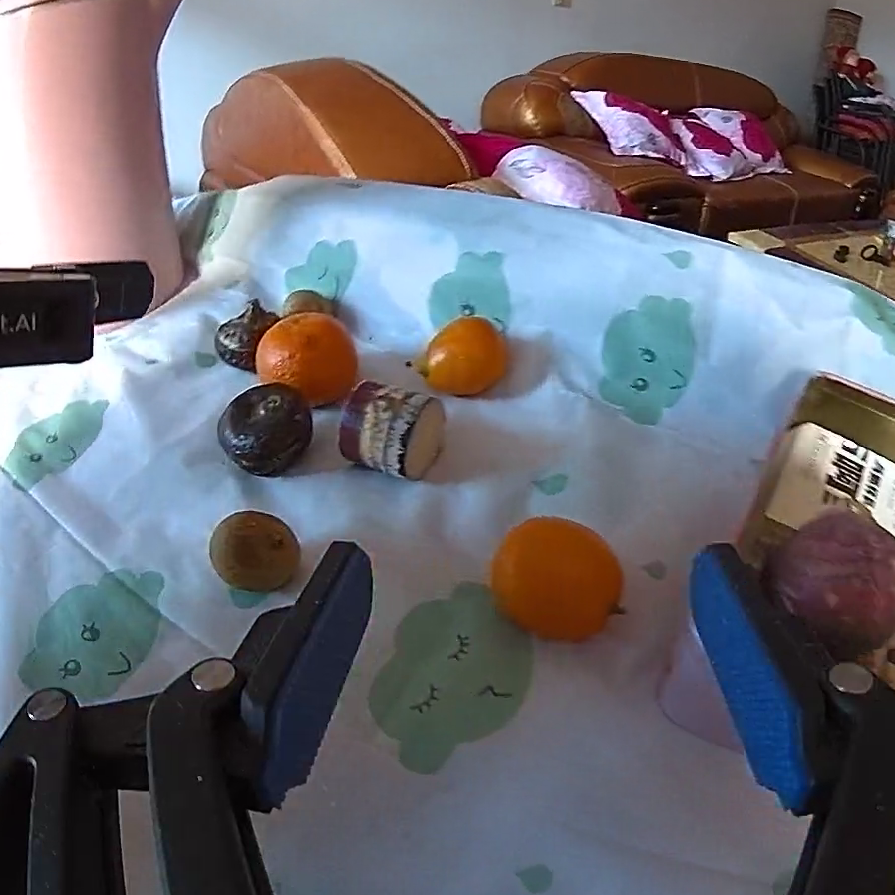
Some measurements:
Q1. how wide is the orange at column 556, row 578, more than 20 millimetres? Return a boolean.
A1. True

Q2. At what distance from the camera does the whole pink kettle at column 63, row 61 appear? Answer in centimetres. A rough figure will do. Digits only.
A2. 22

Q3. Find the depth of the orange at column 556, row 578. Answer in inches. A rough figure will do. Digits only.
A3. 7

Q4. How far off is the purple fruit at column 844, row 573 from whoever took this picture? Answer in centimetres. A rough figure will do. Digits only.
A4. 15

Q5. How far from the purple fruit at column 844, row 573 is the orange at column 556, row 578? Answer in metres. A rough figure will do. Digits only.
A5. 0.08

